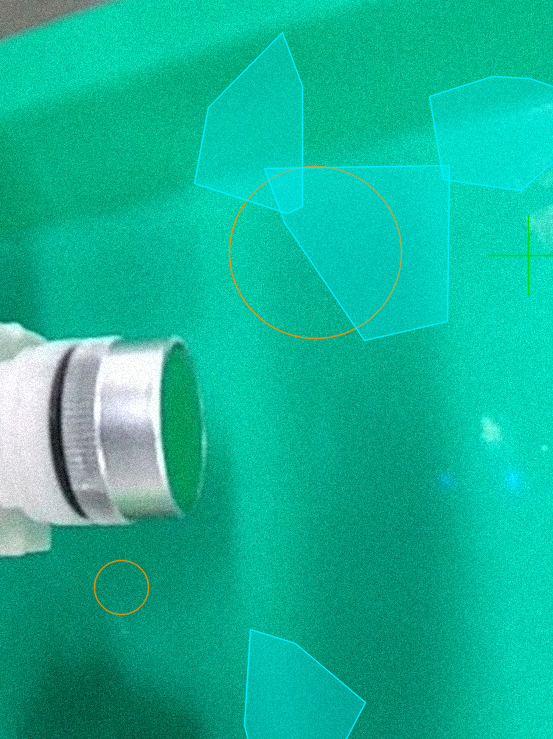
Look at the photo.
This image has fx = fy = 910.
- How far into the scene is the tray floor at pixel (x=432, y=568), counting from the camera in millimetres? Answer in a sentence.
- By my estimate, the tray floor at pixel (x=432, y=568) is 164 millimetres from the camera.
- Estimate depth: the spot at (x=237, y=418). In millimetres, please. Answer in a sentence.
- Along the camera's viewing axis, the spot at (x=237, y=418) is 178 millimetres out.
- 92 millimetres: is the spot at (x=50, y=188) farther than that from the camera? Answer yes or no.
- Yes.
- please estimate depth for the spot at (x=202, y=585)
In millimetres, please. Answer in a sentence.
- The estimated depth of the spot at (x=202, y=585) from the camera is 175 millimetres.
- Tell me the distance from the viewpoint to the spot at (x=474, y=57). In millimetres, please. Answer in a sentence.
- Measured from the camera, the spot at (x=474, y=57) is 164 millimetres away.
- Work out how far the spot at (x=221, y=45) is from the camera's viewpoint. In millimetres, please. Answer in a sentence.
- The distance between the lens and the spot at (x=221, y=45) is 161 millimetres.
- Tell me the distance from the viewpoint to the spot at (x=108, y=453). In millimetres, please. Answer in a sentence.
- The camera sees the spot at (x=108, y=453) at a depth of 123 millimetres.
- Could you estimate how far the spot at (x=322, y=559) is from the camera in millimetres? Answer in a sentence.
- The spot at (x=322, y=559) has a depth from the camera of 169 millimetres.
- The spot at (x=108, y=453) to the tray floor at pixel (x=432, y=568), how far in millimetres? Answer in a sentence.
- The spot at (x=108, y=453) and the tray floor at pixel (x=432, y=568) are 70 millimetres apart.
